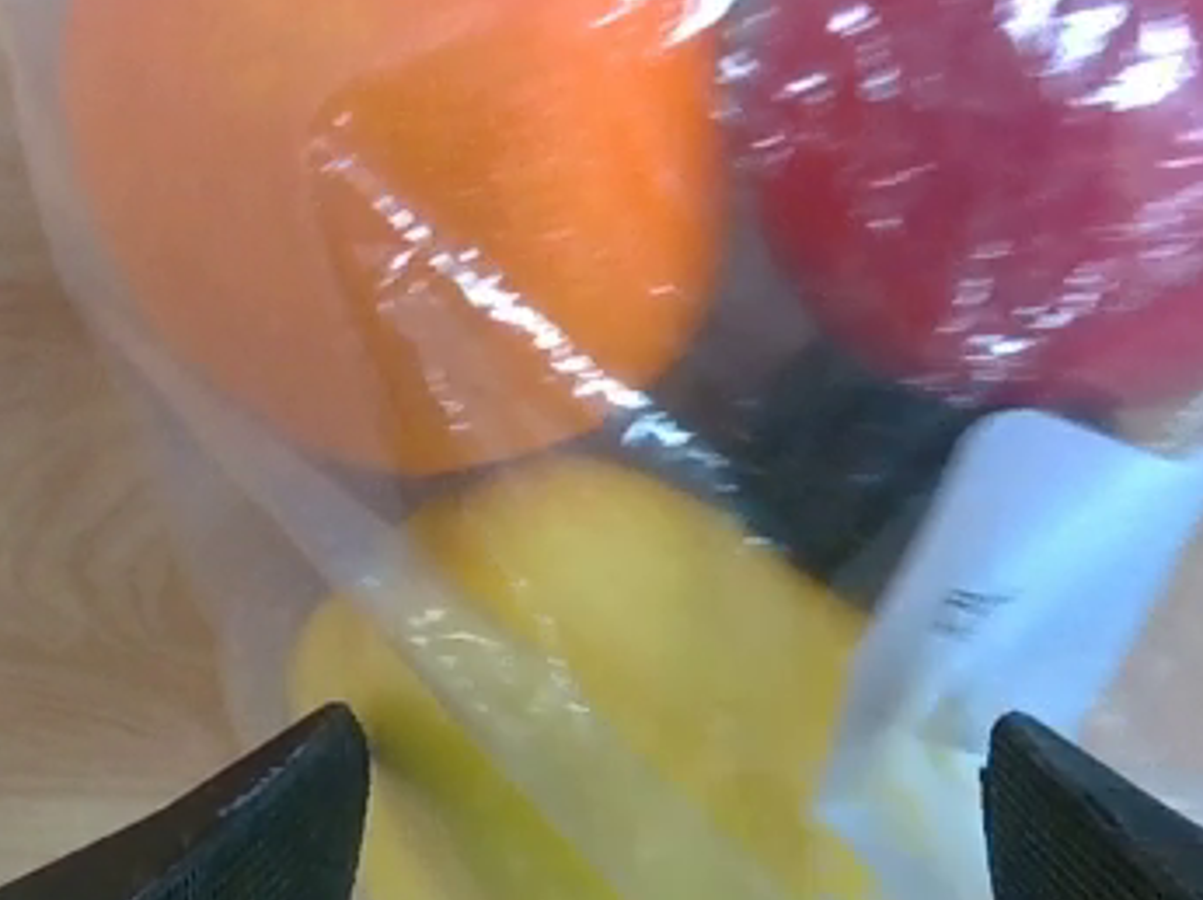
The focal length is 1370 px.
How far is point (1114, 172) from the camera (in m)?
0.16
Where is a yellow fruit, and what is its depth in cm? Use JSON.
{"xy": [601, 863], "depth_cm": 14.6}
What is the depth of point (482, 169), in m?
0.14
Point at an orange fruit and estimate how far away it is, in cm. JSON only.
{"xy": [392, 61], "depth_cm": 14.1}
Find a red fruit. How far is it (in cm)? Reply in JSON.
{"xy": [1082, 102], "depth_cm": 15.7}
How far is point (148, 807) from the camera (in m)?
0.18
